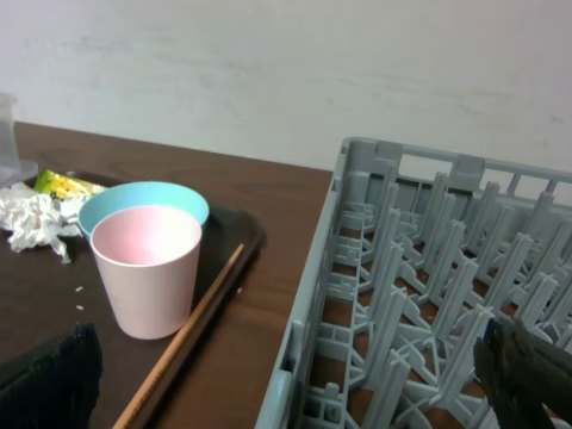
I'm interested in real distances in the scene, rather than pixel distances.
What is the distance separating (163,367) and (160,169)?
35.8 centimetres

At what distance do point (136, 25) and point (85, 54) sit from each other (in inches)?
4.07

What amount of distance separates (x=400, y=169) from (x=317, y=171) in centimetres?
13.8

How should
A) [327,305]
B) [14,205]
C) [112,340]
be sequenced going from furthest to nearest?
[14,205] > [327,305] > [112,340]

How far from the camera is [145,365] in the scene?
27.4cm

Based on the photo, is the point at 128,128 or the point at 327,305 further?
the point at 128,128

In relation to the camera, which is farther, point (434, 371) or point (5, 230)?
point (5, 230)

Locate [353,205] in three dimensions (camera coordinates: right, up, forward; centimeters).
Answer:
(8.5, 1.1, 49.2)

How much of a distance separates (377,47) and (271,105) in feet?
0.563

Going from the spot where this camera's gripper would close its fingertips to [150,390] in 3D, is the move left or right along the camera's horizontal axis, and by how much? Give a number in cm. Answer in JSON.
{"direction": "left", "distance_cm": 8.7}

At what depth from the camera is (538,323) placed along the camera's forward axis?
0.348 m

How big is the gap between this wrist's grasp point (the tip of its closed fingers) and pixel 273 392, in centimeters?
7.7

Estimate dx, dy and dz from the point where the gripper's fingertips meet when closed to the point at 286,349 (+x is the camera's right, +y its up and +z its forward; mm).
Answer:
(1, -31, 93)

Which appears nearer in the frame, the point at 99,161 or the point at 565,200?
the point at 565,200

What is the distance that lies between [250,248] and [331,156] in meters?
0.271

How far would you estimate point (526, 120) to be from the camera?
1.769 ft

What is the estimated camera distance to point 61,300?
0.318 meters

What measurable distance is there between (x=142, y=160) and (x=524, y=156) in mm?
566

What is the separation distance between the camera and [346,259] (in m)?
0.399

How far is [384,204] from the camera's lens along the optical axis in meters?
0.475

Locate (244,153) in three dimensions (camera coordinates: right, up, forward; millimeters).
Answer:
(-67, 101, 633)

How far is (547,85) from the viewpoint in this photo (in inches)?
20.23

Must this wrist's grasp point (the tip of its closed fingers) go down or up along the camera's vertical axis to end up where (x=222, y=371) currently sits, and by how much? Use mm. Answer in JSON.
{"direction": "down", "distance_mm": 79}

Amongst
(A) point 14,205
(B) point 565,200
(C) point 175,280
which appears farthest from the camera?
(B) point 565,200

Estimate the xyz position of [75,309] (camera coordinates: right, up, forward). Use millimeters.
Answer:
(-171, -77, 312)

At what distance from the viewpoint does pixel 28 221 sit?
36.3cm

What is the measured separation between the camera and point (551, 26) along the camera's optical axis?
19.05 inches
